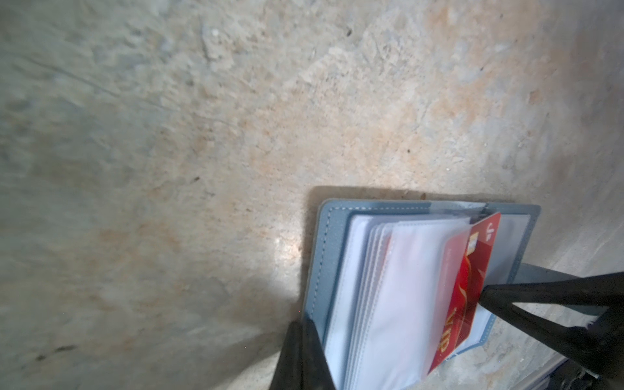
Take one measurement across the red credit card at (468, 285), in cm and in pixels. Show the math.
Real size ~ 8.3 cm
Opposite edges: (448, 356), (488, 216)
Size in the image = sqrt((488 - 448)**2 + (356 - 216)**2) = 146 px
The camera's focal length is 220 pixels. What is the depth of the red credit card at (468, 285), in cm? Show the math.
Depth = focal length * real size / size in the image = 220 * 8.3 / 146 = 12.5 cm
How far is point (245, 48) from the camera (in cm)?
6.3
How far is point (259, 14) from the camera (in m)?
0.063
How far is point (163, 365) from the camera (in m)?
0.078
